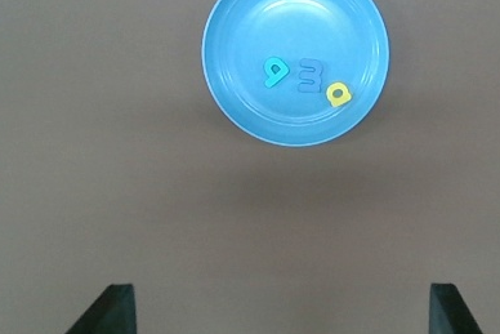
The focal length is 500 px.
Along the hand's up/down axis, how far is the blue plate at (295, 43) from the gripper's pointing line in millimeters? Reply in plain English.
Answer: Nudge it 97 millimeters up.
would 200 millimeters of forward travel leave the gripper short of the blue plate
(yes/no)
Answer: Yes
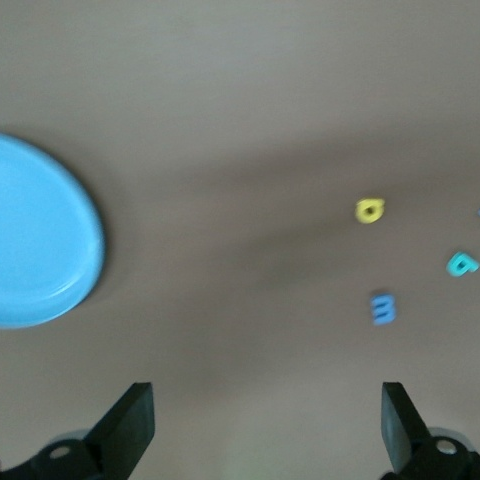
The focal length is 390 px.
Along the hand's up/down axis, how far is the blue plate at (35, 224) from the gripper's pointing line in millimeters? Reply in plain English.
Answer: Nudge it 63 millimeters up.
would 370 millimeters of forward travel leave the gripper short of the blue plate
(yes/no)
Answer: No
